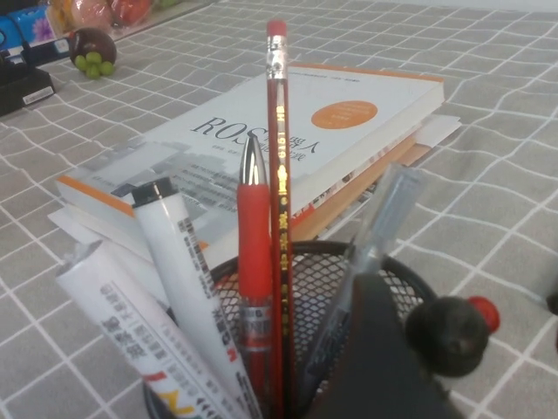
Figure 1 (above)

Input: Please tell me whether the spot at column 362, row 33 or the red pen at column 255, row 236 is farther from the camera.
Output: the spot at column 362, row 33
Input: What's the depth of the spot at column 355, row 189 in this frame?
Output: 0.381 m
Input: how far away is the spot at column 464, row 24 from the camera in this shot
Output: 0.673 m
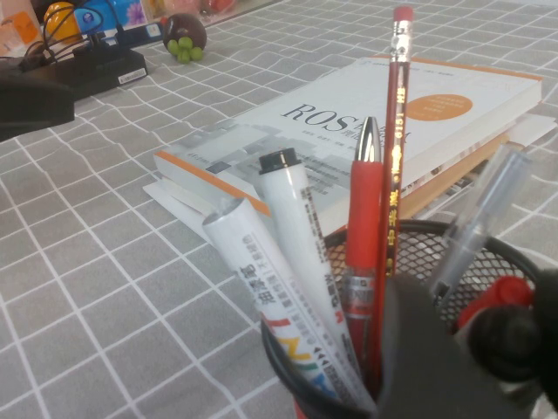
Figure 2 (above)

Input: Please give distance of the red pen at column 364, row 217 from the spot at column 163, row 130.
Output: 0.425 m
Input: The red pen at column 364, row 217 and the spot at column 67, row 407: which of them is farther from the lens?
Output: the spot at column 67, row 407
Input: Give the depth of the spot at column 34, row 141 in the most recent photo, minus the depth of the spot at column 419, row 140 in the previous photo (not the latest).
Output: 0.179 m
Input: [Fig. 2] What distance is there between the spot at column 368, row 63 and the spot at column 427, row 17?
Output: 0.299 m
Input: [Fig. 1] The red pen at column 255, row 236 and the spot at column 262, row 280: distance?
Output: 0.015 m
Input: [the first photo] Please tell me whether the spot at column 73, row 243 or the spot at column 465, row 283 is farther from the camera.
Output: the spot at column 73, row 243
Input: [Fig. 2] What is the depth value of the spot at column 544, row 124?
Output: 0.439 m
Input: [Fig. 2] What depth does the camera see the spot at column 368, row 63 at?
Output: 0.523 m
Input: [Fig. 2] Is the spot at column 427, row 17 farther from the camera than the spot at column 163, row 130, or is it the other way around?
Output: the spot at column 427, row 17
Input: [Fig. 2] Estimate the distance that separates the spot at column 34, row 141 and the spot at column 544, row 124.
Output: 0.527 m
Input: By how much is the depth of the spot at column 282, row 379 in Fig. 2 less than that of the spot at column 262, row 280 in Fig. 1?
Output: 0.028 m
